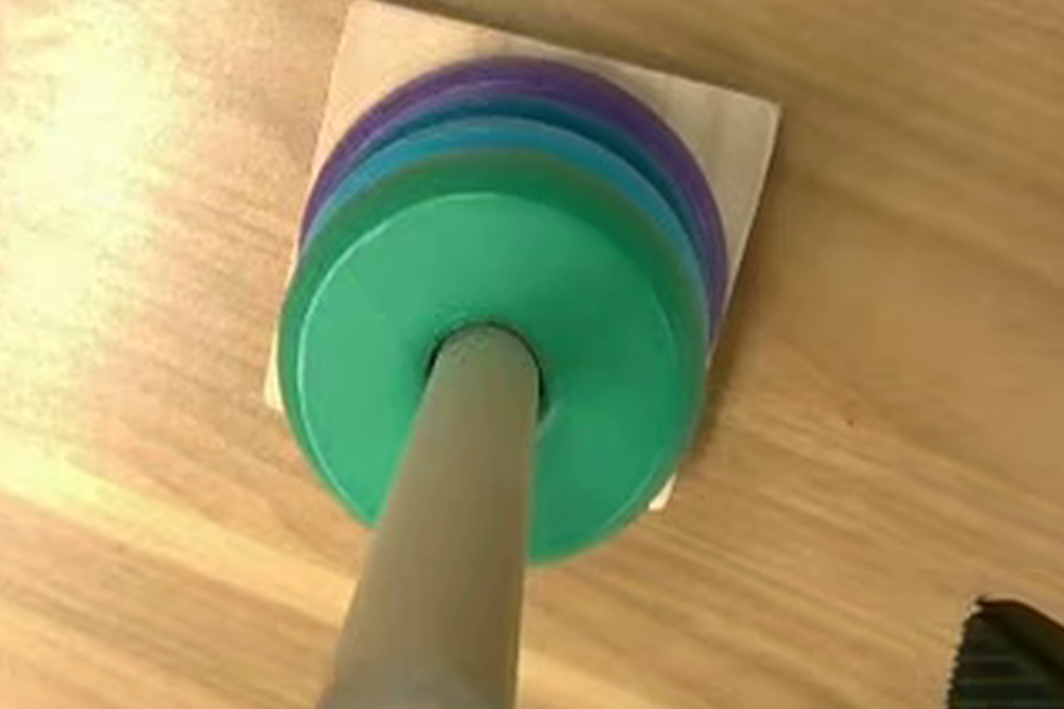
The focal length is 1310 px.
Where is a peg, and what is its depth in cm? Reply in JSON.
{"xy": [443, 633], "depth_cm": 9.4}
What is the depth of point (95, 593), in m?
0.295
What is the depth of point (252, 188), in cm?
27.4
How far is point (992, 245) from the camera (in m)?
0.258
